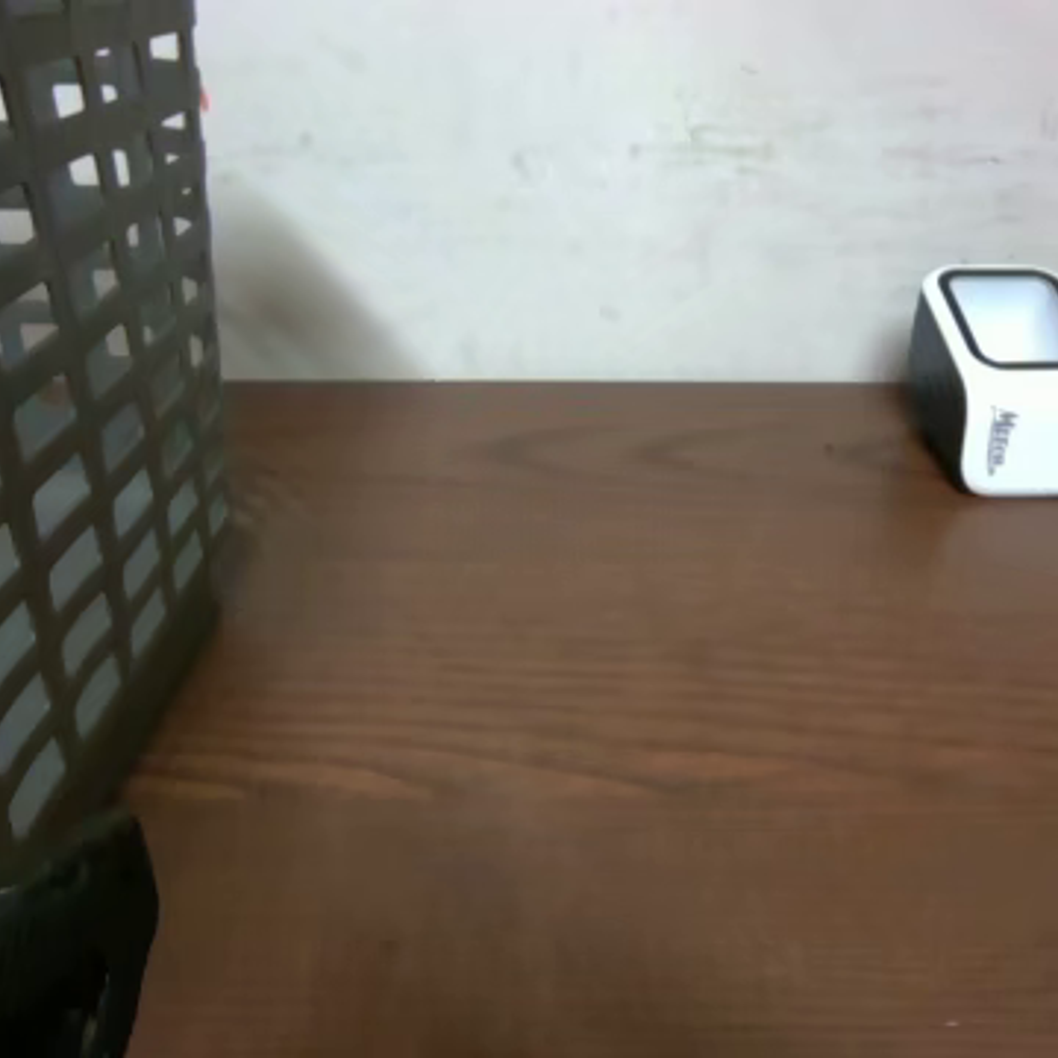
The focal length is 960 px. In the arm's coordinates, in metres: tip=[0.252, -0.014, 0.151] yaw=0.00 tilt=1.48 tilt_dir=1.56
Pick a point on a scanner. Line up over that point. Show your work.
Scanner: pixel (1018, 386)
Going straight down, the gripper lands: below the image
Error right in the image: about 0.209 m
Error up in the image: about 0.378 m
Image right, in the arm's axes = (cos(yaw), sin(yaw)) = (cos(0.00), sin(0.00)) = (1.000, 0.000)
Image up, in the arm's axes = (-sin(yaw), cos(yaw)) = (0.000, 1.000)
Move = error right * image right + error up * image up = 0.209 * (1.000, 0.000) + 0.378 * (0.000, 1.000) = (0.209, 0.378) m
Goal = tip + move = (0.252, -0.014) + (0.209, 0.378) = (0.461, 0.364) m
Length of the move = sqrt(0.209^2 + 0.378^2) = 0.432 m
Lined up to begin with (within 0.02 m)? 0.432 >= 0.02, so no
